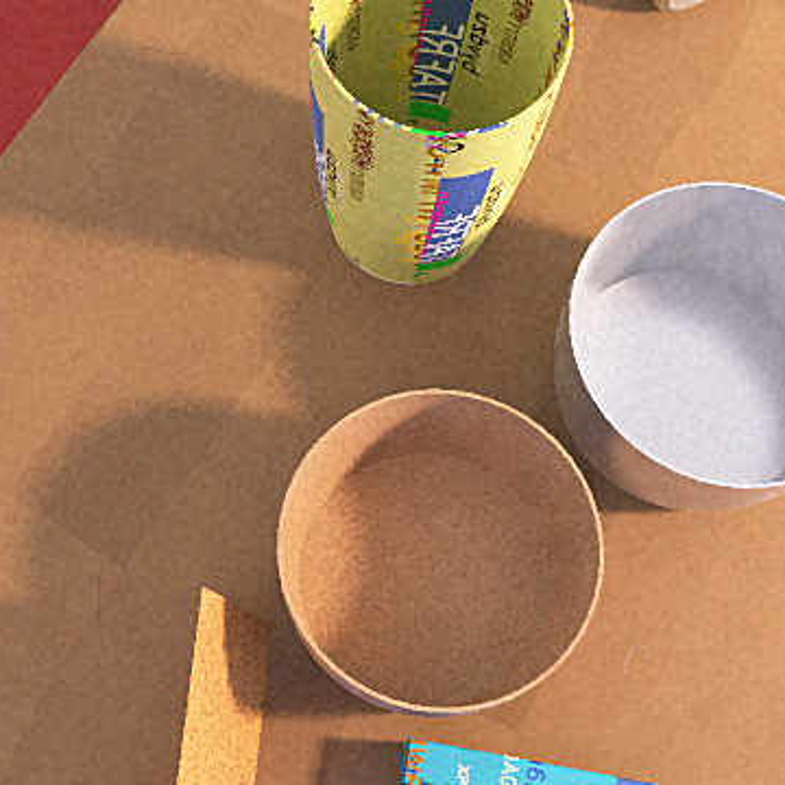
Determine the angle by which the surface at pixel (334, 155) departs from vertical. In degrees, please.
3 degrees.

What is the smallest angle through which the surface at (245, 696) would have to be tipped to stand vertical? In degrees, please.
18 degrees.

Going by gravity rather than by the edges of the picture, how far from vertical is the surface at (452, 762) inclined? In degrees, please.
90 degrees.

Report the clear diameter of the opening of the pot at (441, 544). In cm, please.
10.5 cm.

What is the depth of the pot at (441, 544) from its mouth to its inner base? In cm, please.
5.3 cm.

